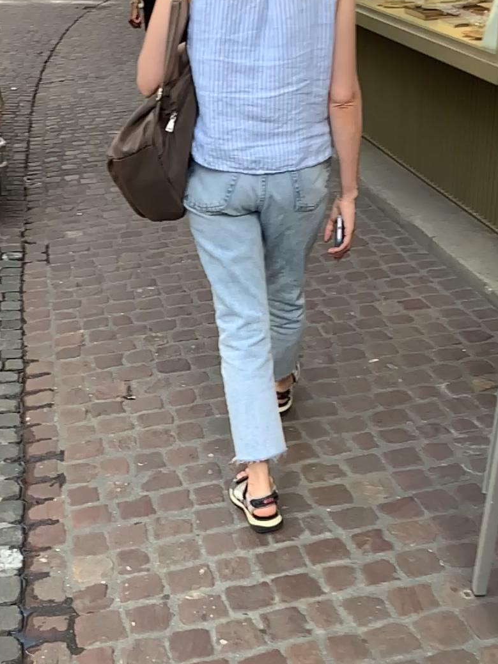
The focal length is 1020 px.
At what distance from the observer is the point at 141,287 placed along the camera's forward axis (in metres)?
4.09

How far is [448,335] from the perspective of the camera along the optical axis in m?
3.52

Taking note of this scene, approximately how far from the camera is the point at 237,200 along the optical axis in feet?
7.65

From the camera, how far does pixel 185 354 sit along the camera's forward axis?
3501 millimetres

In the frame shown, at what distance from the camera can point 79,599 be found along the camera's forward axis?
90.9 inches

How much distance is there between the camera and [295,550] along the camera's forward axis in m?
2.44

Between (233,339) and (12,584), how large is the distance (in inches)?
30.6

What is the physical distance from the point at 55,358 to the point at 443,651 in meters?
1.83

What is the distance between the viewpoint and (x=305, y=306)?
3832 millimetres

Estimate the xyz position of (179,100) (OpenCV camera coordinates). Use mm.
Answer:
(-151, -506, 2265)

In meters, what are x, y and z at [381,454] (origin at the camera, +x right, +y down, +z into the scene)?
(0.36, 0.34, 2.82)

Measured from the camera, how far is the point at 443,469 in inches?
108

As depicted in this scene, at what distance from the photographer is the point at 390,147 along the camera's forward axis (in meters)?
4.68

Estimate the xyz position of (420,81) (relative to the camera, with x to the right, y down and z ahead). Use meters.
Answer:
(0.67, -0.98, 4.09)
